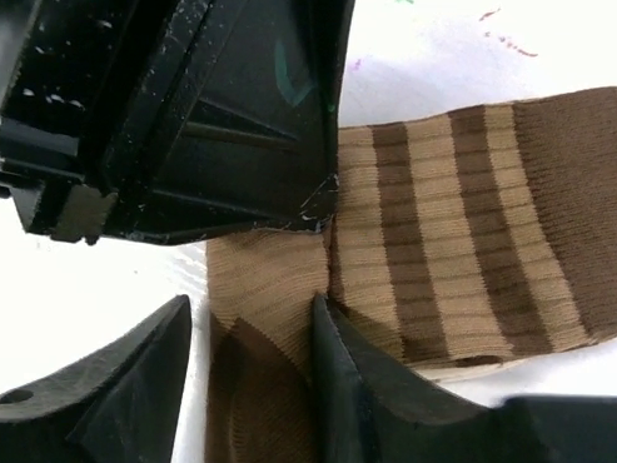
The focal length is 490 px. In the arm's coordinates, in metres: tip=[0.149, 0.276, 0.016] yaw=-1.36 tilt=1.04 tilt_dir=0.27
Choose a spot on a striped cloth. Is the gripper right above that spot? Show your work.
Striped cloth: at (488, 240)
Where the gripper would land: (249, 311)
Error right in the picture ≈ 0.070 m
Error up in the picture ≈ 0.020 m
Picture right, in the arm's axes = (cos(yaw), sin(yaw)) = (cos(-1.36), sin(-1.36)) = (0.209, -0.978)
Picture up, in the arm's axes = (-sin(yaw), cos(yaw)) = (0.978, 0.209)
Move = error right · picture right + error up · picture up = 0.070 · (0.209, -0.978) + 0.020 · (0.978, 0.209) = (0.034, -0.064) m
New position = tip + move = (0.149, 0.276) + (0.034, -0.064) = (0.183, 0.212) m
Length of the move = √(0.034² + (-0.064)²) = 0.072 m
Lined up (within 0.02 m)? 0.072 ≥ 0.02, so no
